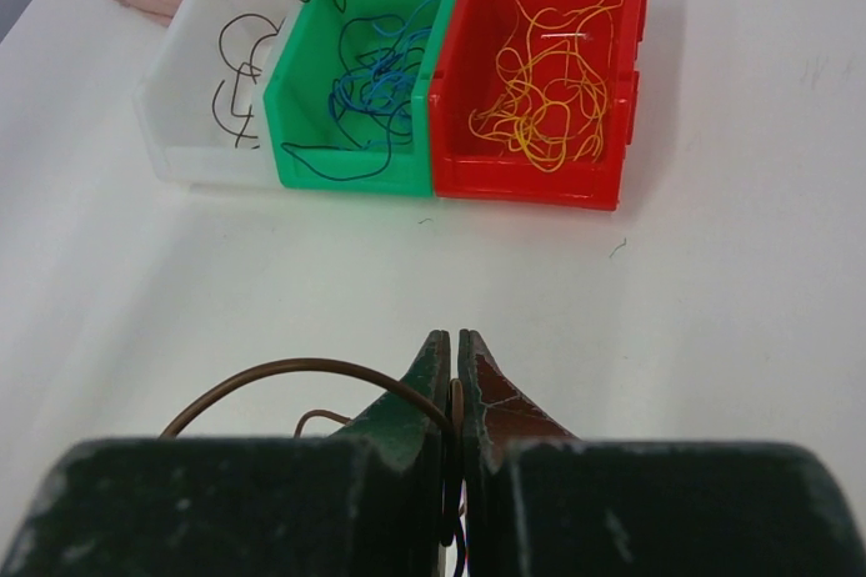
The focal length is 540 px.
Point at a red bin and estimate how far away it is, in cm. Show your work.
Position in the image: (479, 171)
Edge pixels: (434, 78), (636, 94)
Apparent size = √((636 - 434)² + (94 - 78)²) = 203 px
Actual size ≈ 12.1 cm
Depth = focal length · actual size / apparent size = 540 · 12.1 / 203 = 32.2 cm
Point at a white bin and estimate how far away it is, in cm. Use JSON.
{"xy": [195, 157], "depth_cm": 41.7}
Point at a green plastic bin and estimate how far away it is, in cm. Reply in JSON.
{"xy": [301, 126], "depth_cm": 39.7}
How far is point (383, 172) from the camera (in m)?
0.368
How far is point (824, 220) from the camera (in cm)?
32.3
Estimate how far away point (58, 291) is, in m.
0.450
